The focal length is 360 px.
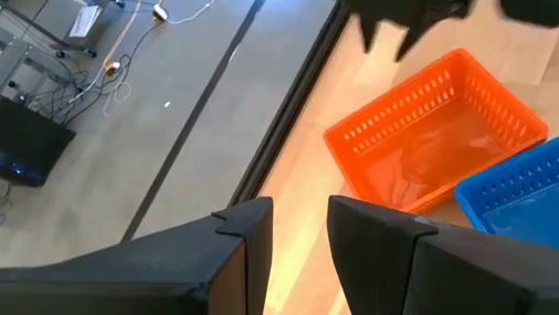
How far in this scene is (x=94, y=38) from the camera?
3.168 meters

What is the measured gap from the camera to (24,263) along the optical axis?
7.394 ft

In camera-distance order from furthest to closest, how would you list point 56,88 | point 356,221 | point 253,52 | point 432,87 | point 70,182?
point 56,88
point 70,182
point 253,52
point 432,87
point 356,221

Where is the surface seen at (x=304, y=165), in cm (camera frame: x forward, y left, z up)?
(43.9, -3.0, -0.9)

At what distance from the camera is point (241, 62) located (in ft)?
6.624

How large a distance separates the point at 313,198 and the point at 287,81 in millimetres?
1424

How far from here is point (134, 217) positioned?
1.927m

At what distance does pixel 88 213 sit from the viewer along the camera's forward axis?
214.4cm

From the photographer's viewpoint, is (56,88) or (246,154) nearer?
(246,154)

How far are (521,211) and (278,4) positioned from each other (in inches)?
78.90

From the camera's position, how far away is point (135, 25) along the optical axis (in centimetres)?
286.0

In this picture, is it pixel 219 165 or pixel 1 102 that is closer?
pixel 219 165

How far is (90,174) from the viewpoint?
2.316 metres

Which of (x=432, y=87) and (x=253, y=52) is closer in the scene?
(x=432, y=87)

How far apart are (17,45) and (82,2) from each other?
0.951 m

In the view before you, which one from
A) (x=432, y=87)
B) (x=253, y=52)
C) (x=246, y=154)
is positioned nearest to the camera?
(x=432, y=87)

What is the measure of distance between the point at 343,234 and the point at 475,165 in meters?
0.302

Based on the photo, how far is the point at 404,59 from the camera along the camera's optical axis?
0.432 metres

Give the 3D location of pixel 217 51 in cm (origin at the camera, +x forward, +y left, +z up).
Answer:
(217.8, 38.5, 65.2)

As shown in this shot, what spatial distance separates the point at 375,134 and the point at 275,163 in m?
0.134

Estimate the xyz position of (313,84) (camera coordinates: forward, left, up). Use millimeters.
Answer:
(479, -45, 97)

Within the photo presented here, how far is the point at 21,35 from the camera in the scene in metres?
3.094

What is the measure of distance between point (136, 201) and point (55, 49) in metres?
2.170
